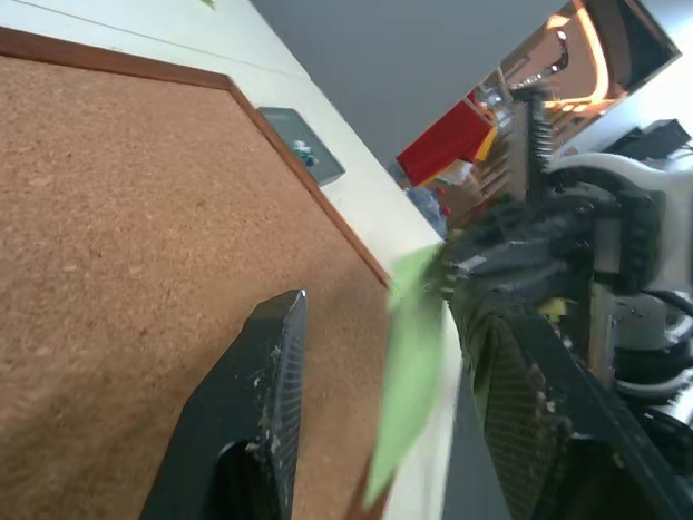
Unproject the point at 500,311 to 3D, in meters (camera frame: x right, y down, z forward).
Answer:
(0.030, 0.010, 0.085)

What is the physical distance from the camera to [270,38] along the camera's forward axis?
62.7 centimetres

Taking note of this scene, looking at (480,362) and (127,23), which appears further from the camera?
(127,23)

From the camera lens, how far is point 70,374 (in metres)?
0.135

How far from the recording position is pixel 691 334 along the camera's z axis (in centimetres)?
25.6

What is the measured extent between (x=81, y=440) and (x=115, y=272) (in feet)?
0.220

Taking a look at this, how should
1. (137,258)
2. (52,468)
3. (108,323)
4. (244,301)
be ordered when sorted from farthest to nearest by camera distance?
(244,301), (137,258), (108,323), (52,468)

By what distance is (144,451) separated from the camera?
0.137 m

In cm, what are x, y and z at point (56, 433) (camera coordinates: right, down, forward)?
(-8.2, 4.9, 12.2)

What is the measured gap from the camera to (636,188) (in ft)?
0.532

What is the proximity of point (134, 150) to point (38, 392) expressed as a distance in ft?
0.456

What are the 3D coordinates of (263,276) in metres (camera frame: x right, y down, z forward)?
(-0.046, 0.010, 0.244)

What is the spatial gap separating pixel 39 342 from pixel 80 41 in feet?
0.721

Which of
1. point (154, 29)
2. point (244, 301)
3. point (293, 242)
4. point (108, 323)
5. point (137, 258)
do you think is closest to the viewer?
point (108, 323)

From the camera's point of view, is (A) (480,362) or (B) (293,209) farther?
(B) (293,209)

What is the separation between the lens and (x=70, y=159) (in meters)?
0.188

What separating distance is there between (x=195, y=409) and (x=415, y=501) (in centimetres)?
22.1

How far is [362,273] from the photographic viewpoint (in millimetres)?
351

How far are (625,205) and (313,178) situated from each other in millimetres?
277

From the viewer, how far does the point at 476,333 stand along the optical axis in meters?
0.090

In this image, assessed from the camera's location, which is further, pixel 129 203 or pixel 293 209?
pixel 293 209

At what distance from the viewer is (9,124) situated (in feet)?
0.576
